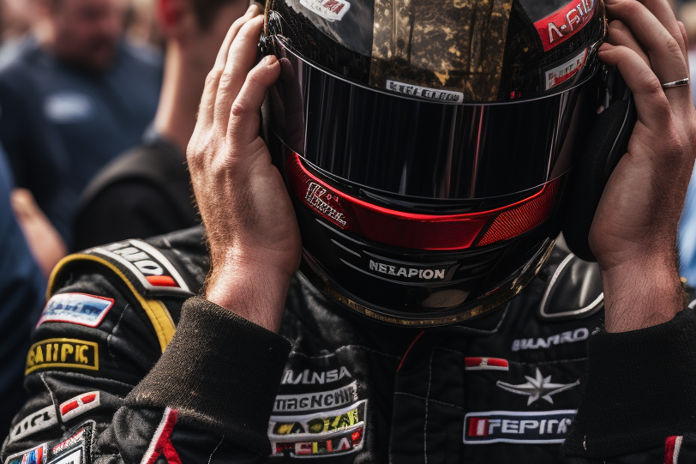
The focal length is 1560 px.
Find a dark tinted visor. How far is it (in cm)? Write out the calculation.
Location: (425, 134)
Edge pixels: (270, 118), (573, 149)
Apparent size = sqrt((573 - 270)^2 + (149 - 118)^2) = 305 px
Physical size ≈ 23.5 cm
Distance = focal length * physical size / apparent size = 1560 * 23.5 / 305 = 120.2 cm
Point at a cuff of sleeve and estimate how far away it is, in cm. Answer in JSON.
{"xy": [647, 390], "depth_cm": 116.6}
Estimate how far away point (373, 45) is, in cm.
119.1
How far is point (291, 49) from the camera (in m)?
1.240
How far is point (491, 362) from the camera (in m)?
1.267
